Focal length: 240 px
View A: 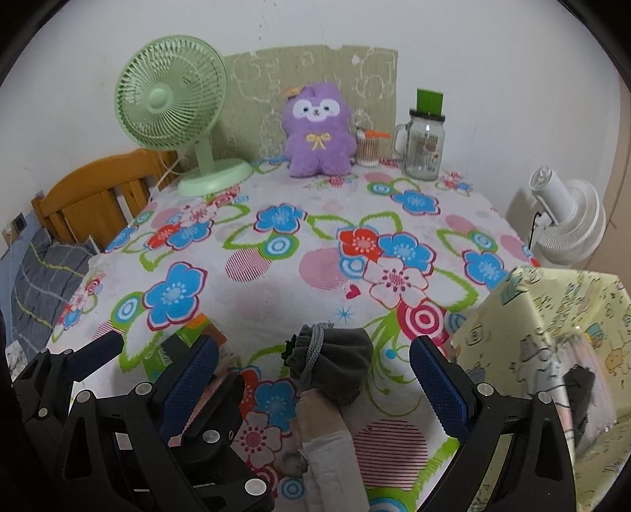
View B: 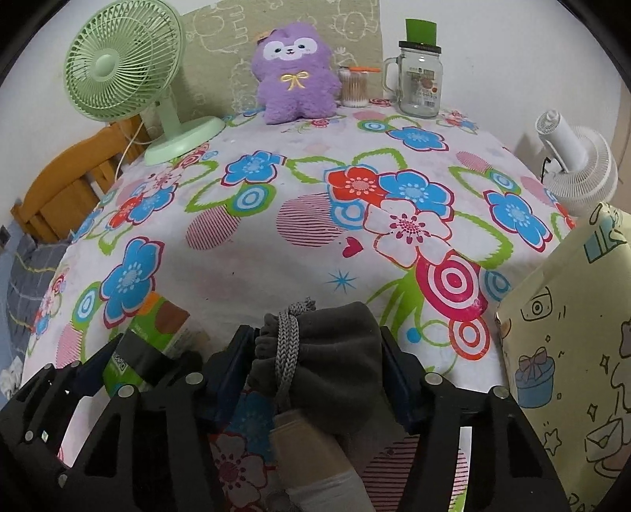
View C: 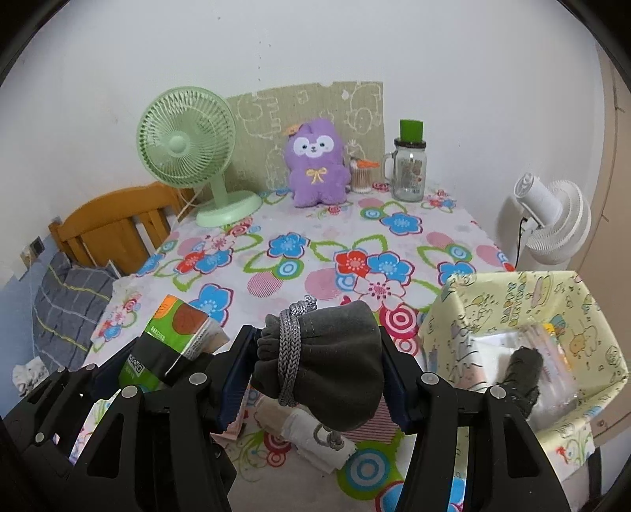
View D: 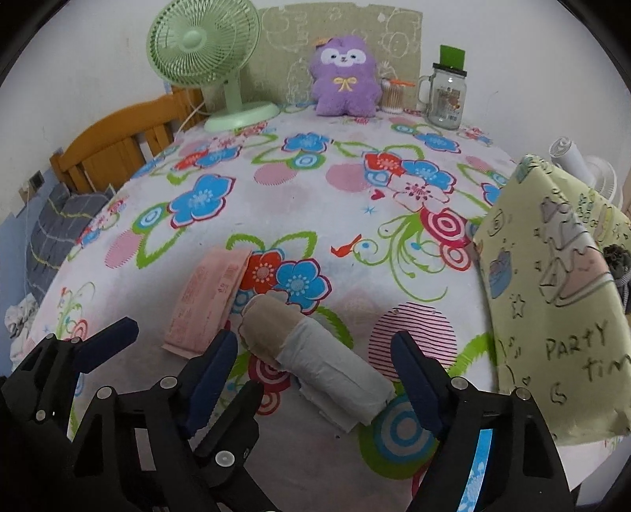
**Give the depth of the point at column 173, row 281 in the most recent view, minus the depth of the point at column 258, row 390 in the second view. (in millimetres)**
88

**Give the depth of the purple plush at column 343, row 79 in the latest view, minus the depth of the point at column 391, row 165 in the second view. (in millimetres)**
127

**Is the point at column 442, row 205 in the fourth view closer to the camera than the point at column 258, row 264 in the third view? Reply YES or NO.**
YES

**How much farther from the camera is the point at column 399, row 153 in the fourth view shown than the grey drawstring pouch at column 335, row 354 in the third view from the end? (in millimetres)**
203

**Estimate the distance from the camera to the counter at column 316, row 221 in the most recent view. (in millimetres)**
204

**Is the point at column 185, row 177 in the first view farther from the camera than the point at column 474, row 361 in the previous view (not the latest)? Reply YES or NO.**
YES

